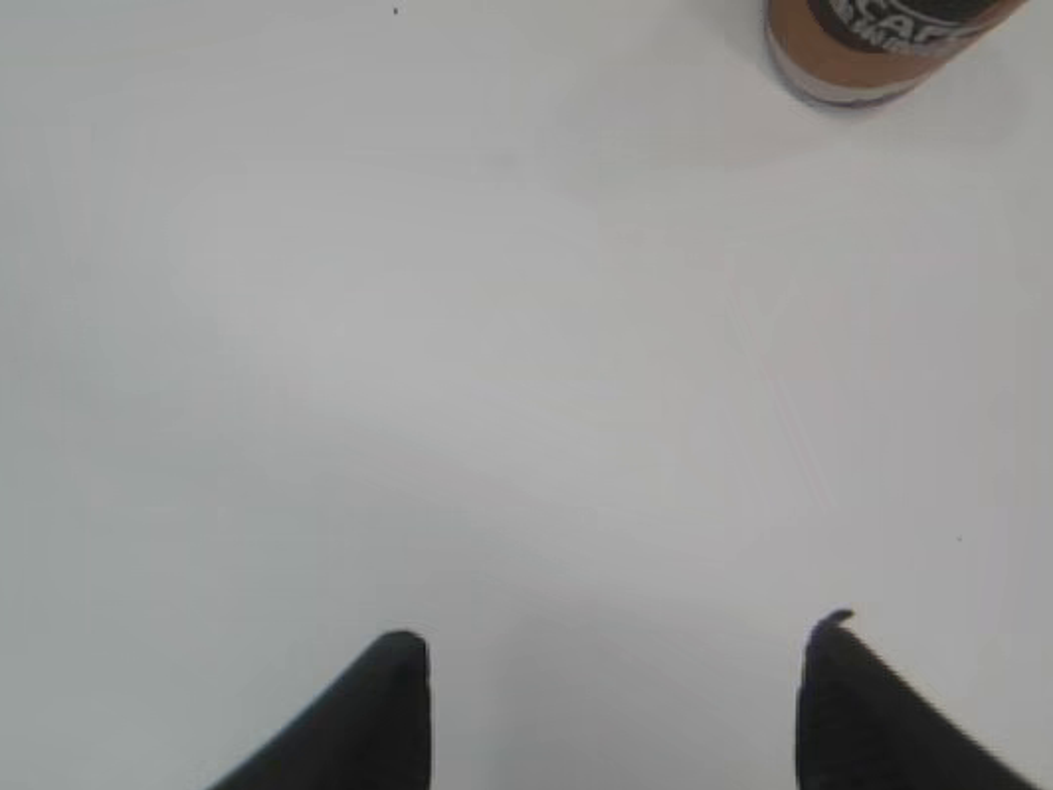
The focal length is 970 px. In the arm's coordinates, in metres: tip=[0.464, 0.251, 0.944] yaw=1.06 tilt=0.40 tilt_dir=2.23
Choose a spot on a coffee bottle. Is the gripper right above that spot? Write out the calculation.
Coffee bottle: at (842, 50)
Going straight down, the gripper lands at: (511, 546)
Offset right in the image ≈ 0.087 m
Offset up in the image ≈ 0.142 m
Image right, in the arm's axes = (cos(yaw), sin(yaw)) = (cos(1.06), sin(1.06)) = (0.489, 0.872)
Image up, in the arm's axes = (-sin(yaw), cos(yaw)) = (-0.872, 0.489)
Move = offset right · image right + offset up · image up = 0.087 · (0.489, 0.872) + 0.142 · (-0.872, 0.489) = (-0.081, 0.145) m
Target = tip + move = (0.464, 0.251) + (-0.081, 0.145) = (0.383, 0.396) m
Length of the move = √((-0.081)² + 0.145²) = 0.166 m
Lined up (within 0.02 m)? 0.166 ≥ 0.02, so no
